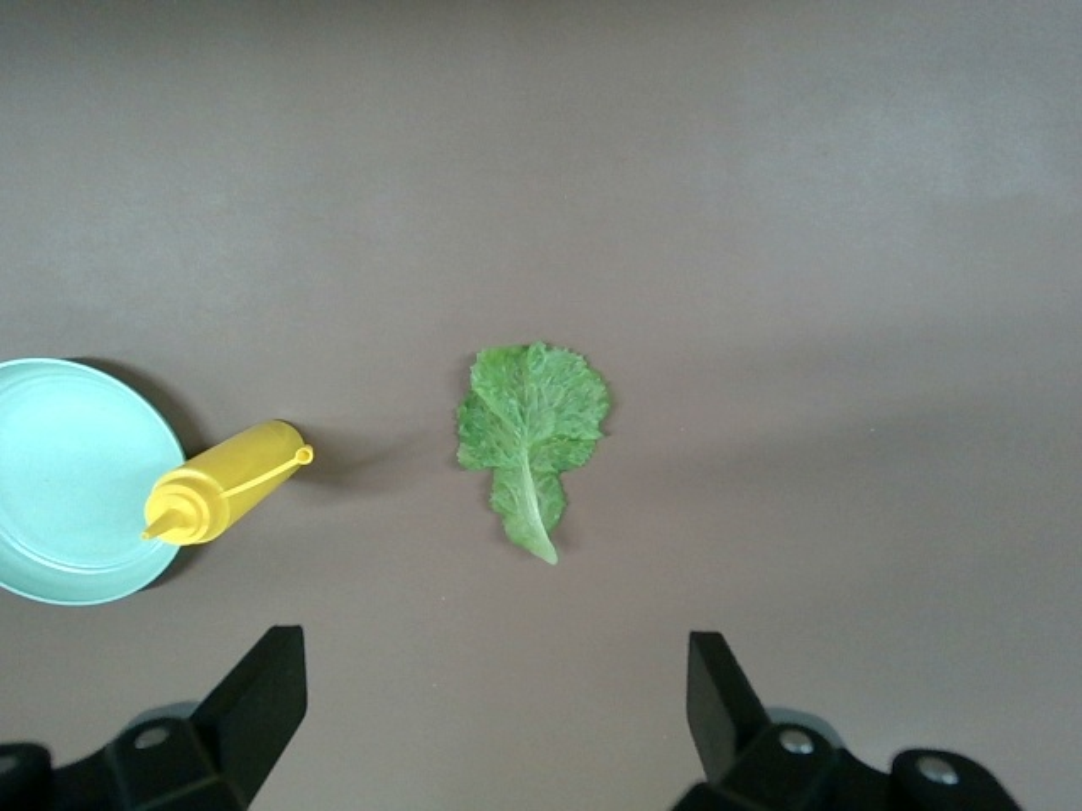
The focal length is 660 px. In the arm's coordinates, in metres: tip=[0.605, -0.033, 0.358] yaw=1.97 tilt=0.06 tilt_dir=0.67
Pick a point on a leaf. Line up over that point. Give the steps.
Leaf: at (535, 406)
Spot straight below the gripper: (520, 411)
Error right in the picture ~ 0.011 m
Error up in the picture ~ 0.004 m
Picture right, in the arm's axes = (cos(yaw), sin(yaw)) = (cos(1.97), sin(1.97)) = (-0.389, 0.921)
Picture up, in the arm's axes = (-sin(yaw), cos(yaw)) = (-0.921, -0.389)
Move = error right * picture right + error up * picture up = 0.011 * (-0.389, 0.921) + 0.004 * (-0.921, -0.389) = (-0.008, 0.009) m
Goal = tip + move = (0.605, -0.033) + (-0.008, 0.009) = (0.597, -0.024) m
Distance to move = sqrt((-0.008)**2 + 0.009**2) = 0.012 m
Lined up to begin with (within 0.02 m)? 0.012 < 0.02, so yes
